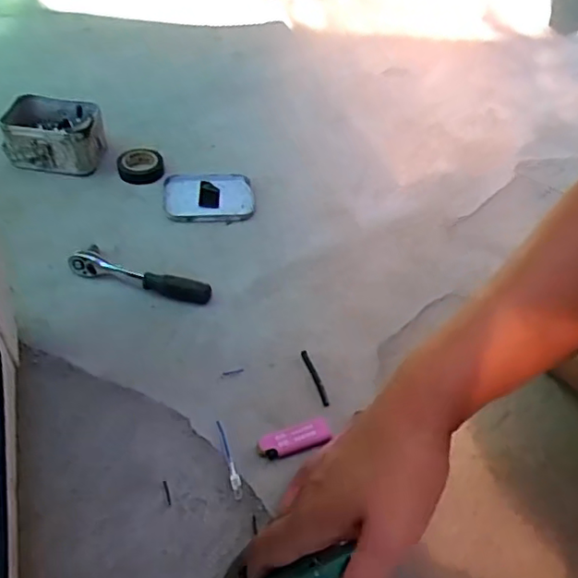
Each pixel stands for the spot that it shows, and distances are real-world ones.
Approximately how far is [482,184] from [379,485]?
597 mm

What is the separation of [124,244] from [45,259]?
0.277ft

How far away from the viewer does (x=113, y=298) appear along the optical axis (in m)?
0.606

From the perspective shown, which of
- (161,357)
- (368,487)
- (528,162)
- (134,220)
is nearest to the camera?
(368,487)

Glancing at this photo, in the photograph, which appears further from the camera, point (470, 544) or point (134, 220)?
point (134, 220)

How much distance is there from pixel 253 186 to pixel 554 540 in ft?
1.641

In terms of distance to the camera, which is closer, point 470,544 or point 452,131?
point 470,544

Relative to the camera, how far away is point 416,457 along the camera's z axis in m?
0.301

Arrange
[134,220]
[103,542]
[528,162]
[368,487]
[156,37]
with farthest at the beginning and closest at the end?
[156,37]
[528,162]
[134,220]
[103,542]
[368,487]

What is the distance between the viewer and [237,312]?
23.97 inches

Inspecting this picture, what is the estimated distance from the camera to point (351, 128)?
85.9 cm

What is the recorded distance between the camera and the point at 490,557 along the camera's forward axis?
1.527ft

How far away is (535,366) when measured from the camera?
0.319m

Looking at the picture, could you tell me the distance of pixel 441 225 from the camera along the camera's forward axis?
2.429 ft

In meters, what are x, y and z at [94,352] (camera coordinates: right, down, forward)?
(-0.183, 0.060, 0.561)

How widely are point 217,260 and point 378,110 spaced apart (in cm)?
40.0

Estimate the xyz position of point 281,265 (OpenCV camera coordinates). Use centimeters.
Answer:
(-0.9, -2.6, 66.3)

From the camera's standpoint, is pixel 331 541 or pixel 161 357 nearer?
pixel 331 541

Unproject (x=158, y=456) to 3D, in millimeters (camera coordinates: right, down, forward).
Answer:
(-110, 141, 499)

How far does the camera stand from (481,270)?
0.673m

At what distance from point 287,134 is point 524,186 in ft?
1.083

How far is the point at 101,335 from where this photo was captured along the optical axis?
1.882 feet

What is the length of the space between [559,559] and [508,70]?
2.656 ft
